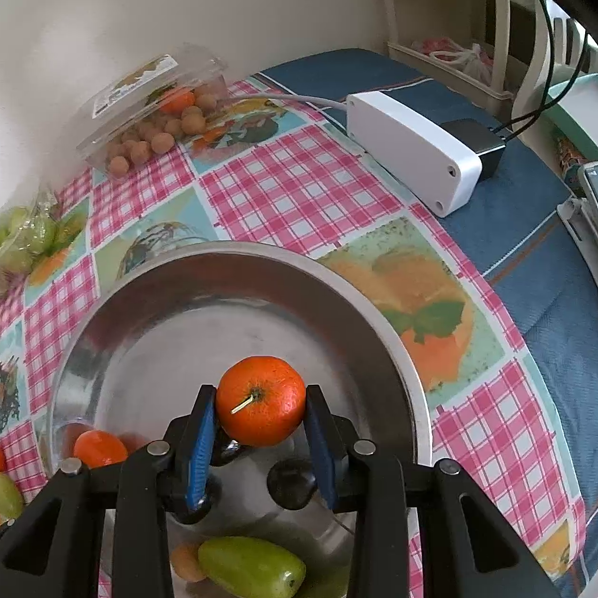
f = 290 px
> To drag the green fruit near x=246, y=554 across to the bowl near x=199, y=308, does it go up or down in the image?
up
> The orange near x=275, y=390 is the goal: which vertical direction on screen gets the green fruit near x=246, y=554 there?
up
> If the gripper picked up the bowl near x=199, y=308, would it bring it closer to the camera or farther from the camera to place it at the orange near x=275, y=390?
closer
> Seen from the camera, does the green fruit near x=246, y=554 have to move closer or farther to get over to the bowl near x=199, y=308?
farther
